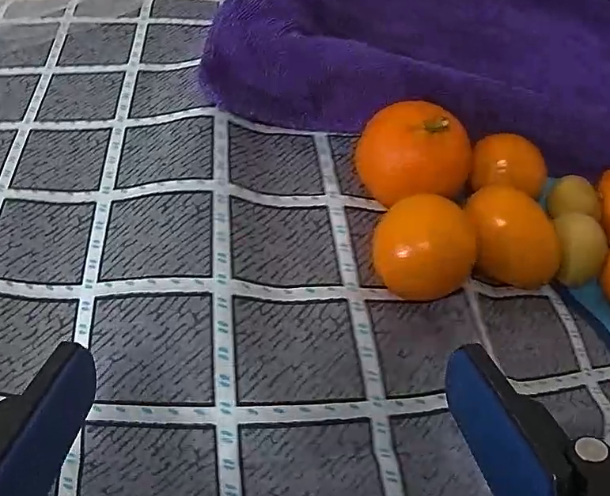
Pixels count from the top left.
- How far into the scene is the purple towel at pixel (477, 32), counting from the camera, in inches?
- The distance from the camera to the purple towel at pixel (477, 32) is 11.0 inches.
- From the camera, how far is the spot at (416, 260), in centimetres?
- The spot at (416, 260) is at a depth of 14.4 centimetres.
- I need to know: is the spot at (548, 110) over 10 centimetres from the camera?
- yes
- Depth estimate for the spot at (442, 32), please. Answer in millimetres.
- The estimated depth of the spot at (442, 32) from the camera is 268 millimetres.
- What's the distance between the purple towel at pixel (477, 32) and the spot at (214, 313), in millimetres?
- The distance of the purple towel at pixel (477, 32) from the spot at (214, 313) is about 252 millimetres.
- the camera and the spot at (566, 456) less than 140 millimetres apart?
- yes
